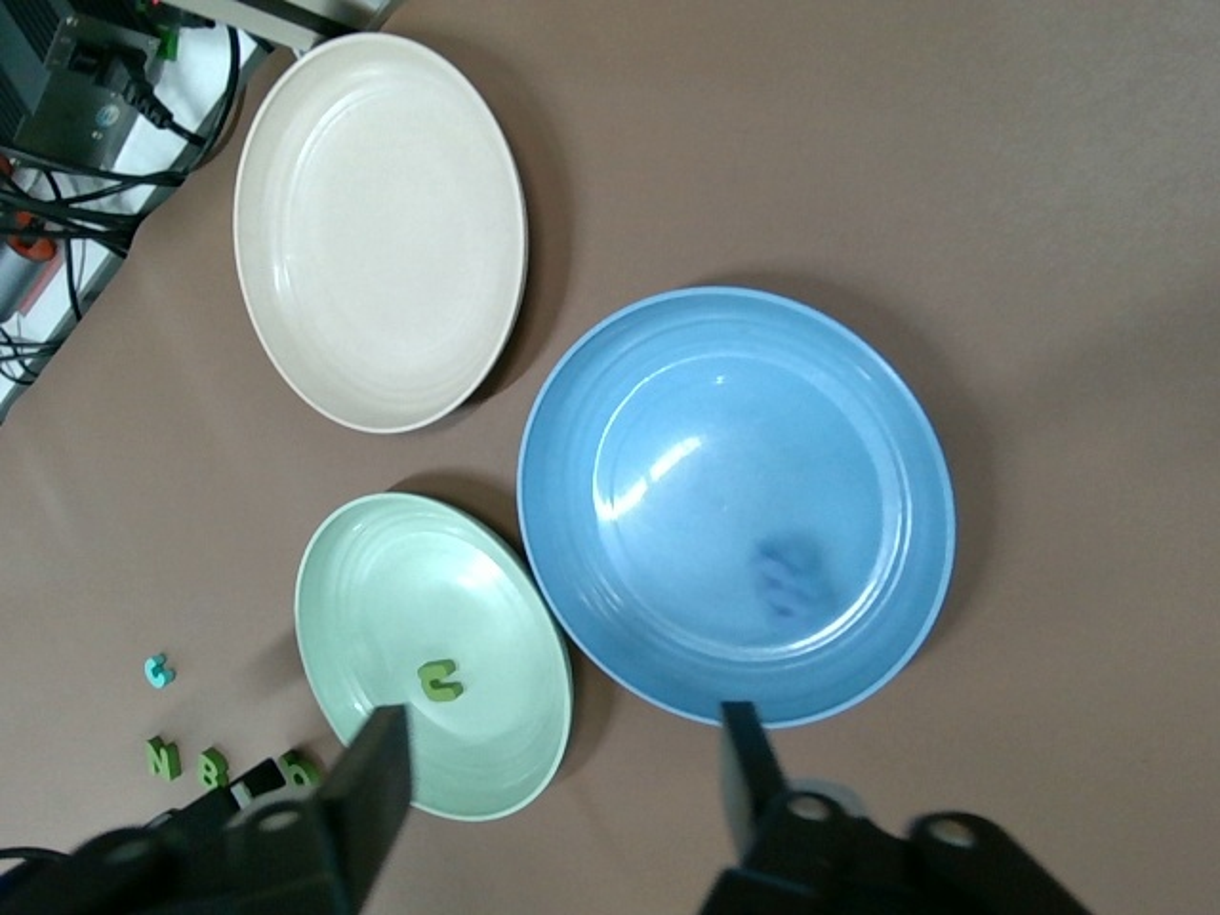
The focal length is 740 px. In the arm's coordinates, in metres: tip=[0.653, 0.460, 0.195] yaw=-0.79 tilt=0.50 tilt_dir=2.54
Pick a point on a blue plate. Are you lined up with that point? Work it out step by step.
Blue plate: at (734, 490)
Going straight down, the gripper lands at: (784, 519)
Gap right in the picture ≈ -0.023 m
Gap up in the picture ≈ 0.010 m
Picture right, in the arm's axes = (cos(yaw), sin(yaw)) = (cos(-0.79), sin(-0.79)) = (0.704, -0.710)
Picture up, in the arm's axes = (-sin(yaw), cos(yaw)) = (0.710, 0.704)
Move = gap right × picture right + gap up × picture up = -0.023 × (0.704, -0.710) + 0.010 × (0.710, 0.704) = (-0.009, 0.023) m
Goal = tip + move = (0.653, 0.460) + (-0.009, 0.023) = (0.644, 0.483) m
Distance to move = √((-0.009)² + 0.023²) = 0.025 m
Lined up (within 0.02 m)? 0.025 ≥ 0.02, so no
